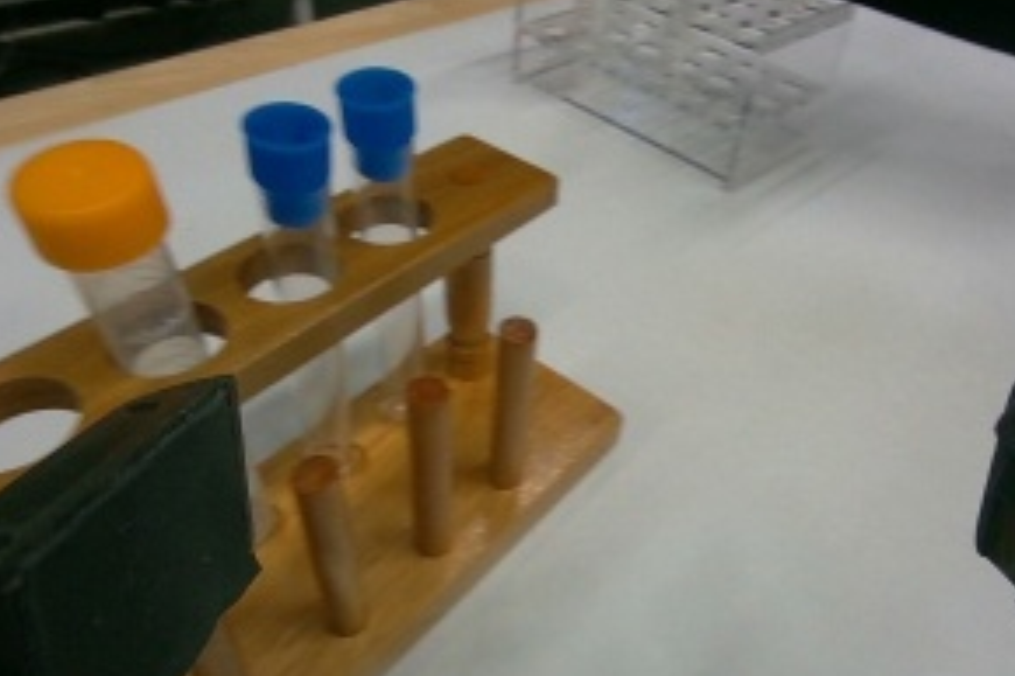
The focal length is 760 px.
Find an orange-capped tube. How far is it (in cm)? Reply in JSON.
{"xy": [85, 194], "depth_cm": 11.4}
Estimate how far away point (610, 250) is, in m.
0.331
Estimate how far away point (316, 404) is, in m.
0.187
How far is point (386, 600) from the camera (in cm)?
19.0
